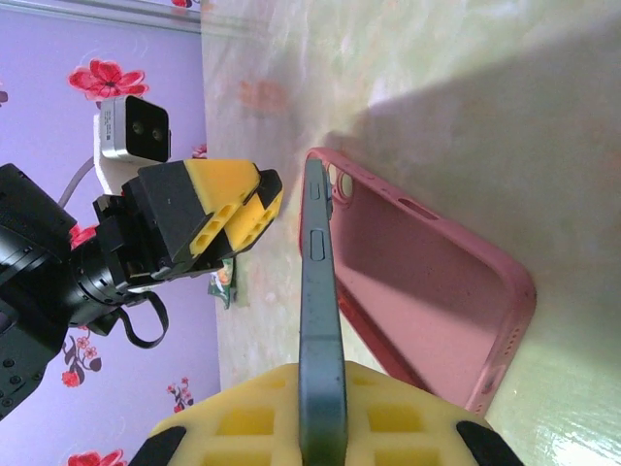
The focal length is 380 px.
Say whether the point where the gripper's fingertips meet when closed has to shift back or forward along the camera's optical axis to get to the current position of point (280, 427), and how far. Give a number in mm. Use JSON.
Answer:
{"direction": "back", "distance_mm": 29}

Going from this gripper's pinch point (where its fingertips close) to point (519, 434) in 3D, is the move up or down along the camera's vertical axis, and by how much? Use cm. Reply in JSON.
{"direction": "down", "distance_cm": 2.6}

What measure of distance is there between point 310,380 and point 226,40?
464 mm

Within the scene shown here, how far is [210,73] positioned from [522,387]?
0.552 metres

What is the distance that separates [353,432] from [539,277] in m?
0.077

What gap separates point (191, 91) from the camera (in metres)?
0.688

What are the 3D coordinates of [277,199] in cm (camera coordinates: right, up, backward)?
(-2.4, 2.4, -26.3)

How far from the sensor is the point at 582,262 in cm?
9.7

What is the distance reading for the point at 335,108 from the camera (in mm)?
213

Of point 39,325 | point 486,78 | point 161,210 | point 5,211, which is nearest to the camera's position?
point 486,78

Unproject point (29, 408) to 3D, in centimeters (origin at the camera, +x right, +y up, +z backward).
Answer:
(-46.4, -28.6, -61.2)

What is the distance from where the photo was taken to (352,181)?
199 millimetres

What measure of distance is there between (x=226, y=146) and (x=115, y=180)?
0.747 ft

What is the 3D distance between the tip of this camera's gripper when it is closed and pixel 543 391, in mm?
68

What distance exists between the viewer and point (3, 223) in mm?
238

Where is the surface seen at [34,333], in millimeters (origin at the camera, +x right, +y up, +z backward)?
(-192, -69, -258)

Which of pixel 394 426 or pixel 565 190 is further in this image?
pixel 565 190

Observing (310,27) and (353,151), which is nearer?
(353,151)

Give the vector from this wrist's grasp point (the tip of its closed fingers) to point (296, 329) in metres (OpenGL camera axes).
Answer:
(-0.015, -0.037, -0.195)

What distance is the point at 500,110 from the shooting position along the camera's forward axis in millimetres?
117

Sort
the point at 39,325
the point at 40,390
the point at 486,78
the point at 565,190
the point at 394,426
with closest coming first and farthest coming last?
1. the point at 394,426
2. the point at 565,190
3. the point at 486,78
4. the point at 39,325
5. the point at 40,390

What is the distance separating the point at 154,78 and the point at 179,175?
1.801 ft

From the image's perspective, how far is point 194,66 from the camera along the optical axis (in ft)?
2.257

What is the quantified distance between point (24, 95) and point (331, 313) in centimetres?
72.5

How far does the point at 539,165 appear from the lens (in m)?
0.106

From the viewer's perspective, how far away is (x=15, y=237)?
0.242 metres

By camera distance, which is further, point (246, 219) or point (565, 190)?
point (246, 219)
